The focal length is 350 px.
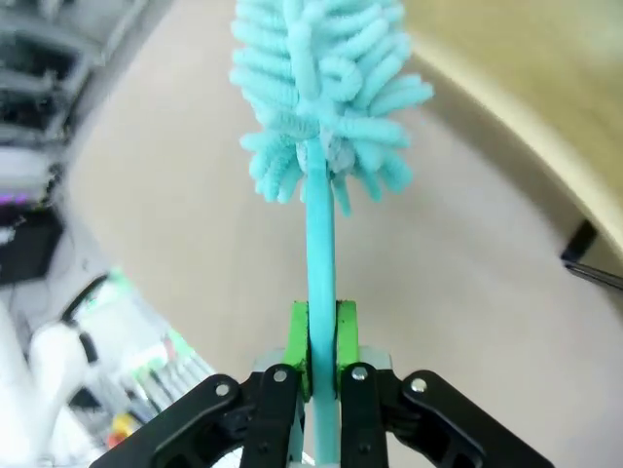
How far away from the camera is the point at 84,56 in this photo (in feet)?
4.251

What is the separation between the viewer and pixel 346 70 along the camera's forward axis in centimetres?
10.5

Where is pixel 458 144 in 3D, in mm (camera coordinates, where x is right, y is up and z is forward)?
(152, 99, 331)

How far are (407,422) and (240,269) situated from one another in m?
0.339

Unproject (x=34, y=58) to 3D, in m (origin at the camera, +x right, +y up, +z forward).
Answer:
(-1.502, 0.986, 1.283)

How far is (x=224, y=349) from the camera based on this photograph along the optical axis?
42.7 cm

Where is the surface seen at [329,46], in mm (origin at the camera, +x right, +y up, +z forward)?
(6, 67, 109)

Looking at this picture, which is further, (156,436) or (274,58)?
(274,58)

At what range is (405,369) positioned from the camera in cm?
36.7

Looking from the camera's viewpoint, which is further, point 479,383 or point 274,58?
point 479,383

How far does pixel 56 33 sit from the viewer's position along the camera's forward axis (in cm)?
106.6

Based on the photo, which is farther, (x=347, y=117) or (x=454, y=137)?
(x=454, y=137)

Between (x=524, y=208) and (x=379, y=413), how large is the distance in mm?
320

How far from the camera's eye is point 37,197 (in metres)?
1.540

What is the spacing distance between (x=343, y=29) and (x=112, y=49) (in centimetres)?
192.7

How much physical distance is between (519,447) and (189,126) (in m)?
0.450

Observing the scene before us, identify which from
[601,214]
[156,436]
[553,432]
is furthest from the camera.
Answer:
[553,432]

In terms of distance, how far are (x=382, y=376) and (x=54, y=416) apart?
0.520 m

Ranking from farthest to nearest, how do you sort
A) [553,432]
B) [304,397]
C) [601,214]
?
[553,432] > [601,214] > [304,397]

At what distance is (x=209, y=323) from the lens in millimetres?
429

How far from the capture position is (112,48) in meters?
1.418

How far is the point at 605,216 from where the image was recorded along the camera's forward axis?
164mm

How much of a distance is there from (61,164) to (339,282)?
194.5 centimetres
